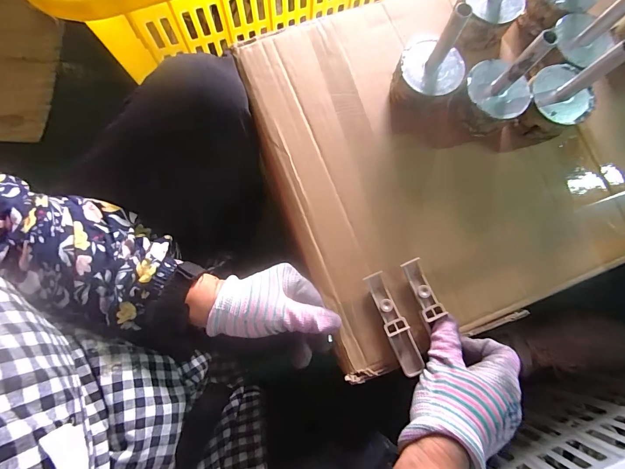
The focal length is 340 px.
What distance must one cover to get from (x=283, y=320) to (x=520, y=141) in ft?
1.001

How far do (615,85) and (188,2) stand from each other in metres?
0.510

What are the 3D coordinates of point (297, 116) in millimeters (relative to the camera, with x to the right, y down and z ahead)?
(-15, -122, 354)

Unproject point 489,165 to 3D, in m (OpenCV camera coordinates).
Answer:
(0.186, -0.072, 0.359)

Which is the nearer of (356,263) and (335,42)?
(356,263)

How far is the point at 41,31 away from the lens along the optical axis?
2.560ft

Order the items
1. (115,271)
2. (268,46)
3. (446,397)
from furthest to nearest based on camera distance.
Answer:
1. (268,46)
2. (115,271)
3. (446,397)

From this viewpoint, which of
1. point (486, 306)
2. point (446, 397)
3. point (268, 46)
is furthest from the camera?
point (268, 46)

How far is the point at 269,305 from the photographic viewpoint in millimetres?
305

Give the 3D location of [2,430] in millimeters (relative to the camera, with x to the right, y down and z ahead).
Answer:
(-151, 96, 167)

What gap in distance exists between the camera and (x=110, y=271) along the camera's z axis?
28.9cm

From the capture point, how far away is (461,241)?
34.8 cm

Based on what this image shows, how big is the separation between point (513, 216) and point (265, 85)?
294 mm

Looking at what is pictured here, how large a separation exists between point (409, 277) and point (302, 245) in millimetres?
107

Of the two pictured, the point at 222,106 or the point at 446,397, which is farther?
the point at 222,106

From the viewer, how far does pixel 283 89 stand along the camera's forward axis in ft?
1.180

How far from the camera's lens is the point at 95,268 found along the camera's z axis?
289 millimetres

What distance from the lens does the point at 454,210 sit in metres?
0.355

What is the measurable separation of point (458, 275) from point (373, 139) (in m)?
0.163

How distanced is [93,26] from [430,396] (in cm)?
59.5

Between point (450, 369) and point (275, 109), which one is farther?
point (275, 109)

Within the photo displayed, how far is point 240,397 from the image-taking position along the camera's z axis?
1.352 ft

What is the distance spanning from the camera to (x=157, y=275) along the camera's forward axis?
11.92 inches
